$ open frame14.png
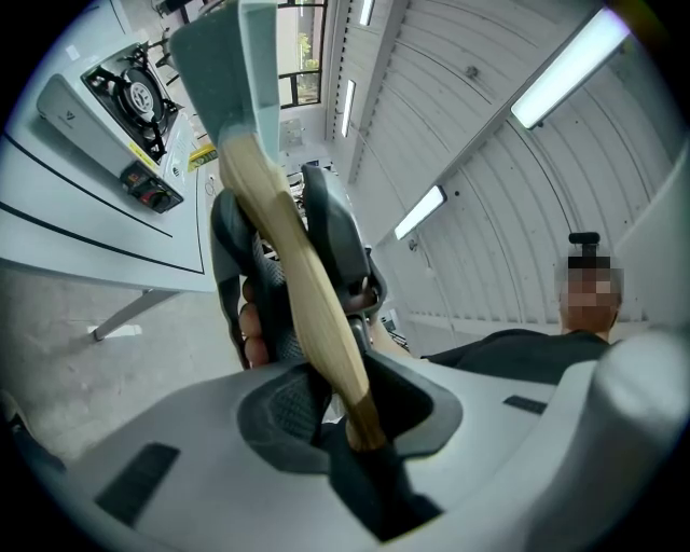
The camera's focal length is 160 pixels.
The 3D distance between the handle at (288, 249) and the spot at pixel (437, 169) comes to 7.5 feet.
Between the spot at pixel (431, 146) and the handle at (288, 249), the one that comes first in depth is the handle at (288, 249).
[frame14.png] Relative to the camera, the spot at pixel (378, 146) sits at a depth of 7.7 feet.
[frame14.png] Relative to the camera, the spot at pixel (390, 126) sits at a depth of 6.3 feet.
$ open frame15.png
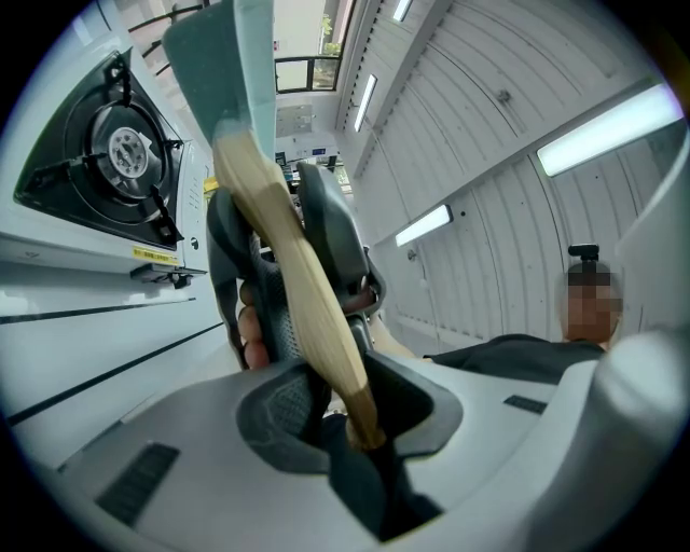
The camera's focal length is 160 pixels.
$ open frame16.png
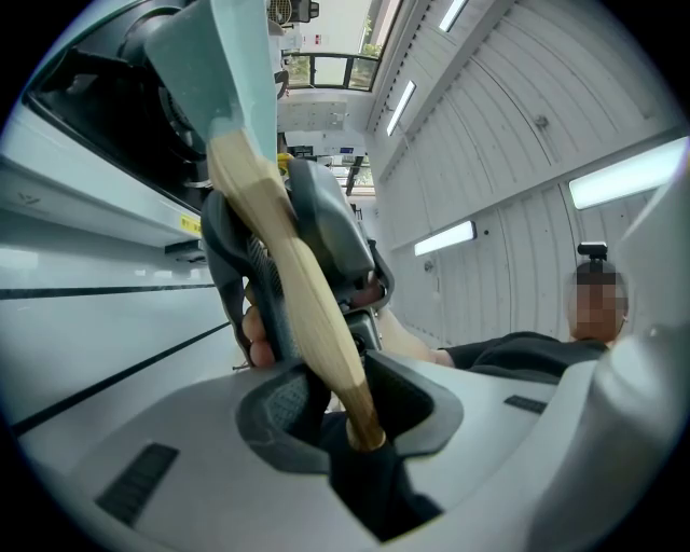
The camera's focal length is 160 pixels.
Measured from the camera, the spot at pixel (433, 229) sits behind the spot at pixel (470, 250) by 1.8 feet.
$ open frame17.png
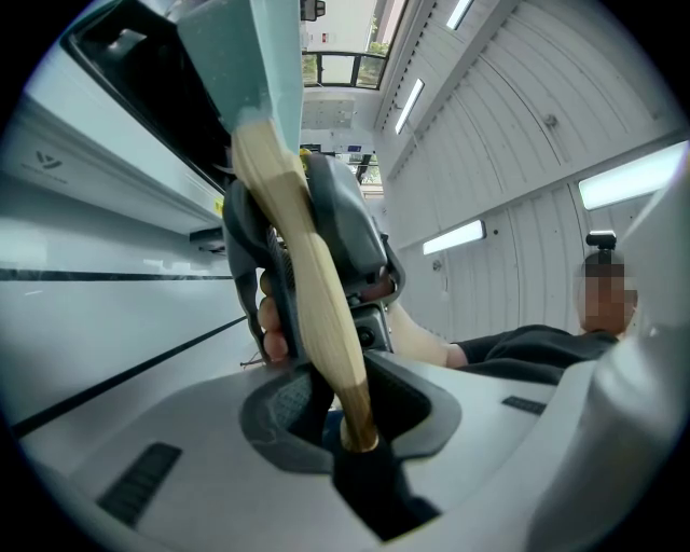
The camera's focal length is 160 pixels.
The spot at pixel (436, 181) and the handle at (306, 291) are 9.7 feet apart.
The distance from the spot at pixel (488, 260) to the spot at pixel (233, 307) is 7.5 feet.
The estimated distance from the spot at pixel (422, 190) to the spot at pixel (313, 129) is 9.6 feet.
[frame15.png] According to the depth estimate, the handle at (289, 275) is 0.2 feet from the camera.
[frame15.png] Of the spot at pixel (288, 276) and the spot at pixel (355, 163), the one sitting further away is the spot at pixel (355, 163).
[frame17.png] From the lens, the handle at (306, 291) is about 0.3 feet away.
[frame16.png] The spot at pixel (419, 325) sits 9.3 feet from the camera.
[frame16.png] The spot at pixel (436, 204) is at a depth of 7.0 feet.
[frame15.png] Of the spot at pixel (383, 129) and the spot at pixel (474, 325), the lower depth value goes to the spot at pixel (474, 325).
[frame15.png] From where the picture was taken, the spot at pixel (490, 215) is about 4.1 feet away.
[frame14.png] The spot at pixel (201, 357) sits 1.8 feet from the camera.
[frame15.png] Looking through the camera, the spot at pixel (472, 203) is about 4.6 feet away.
